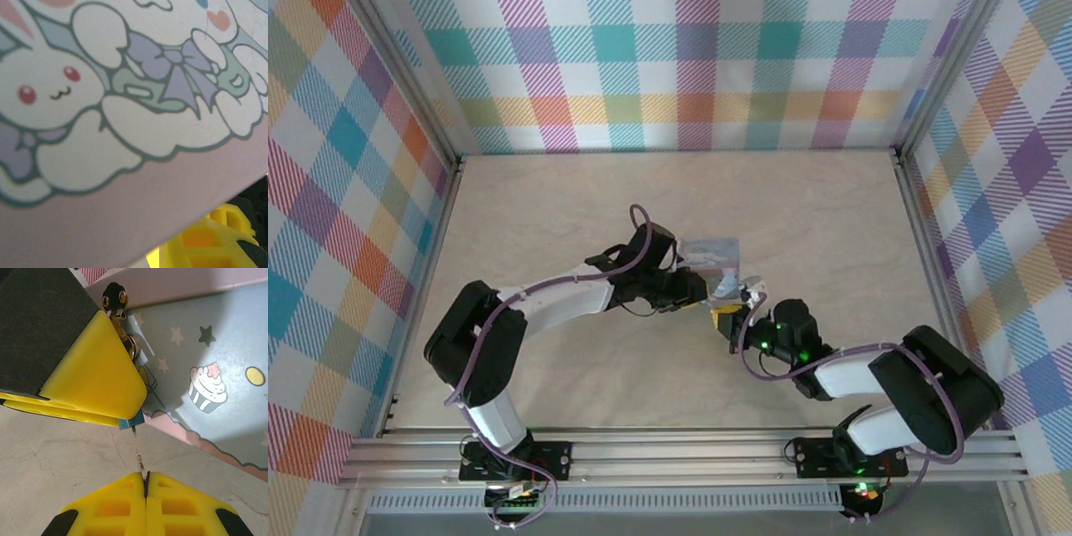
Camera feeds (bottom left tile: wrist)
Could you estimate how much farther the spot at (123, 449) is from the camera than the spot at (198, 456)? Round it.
4 centimeters
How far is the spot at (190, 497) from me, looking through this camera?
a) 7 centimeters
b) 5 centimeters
a
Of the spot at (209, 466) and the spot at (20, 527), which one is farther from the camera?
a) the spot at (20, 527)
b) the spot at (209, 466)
a
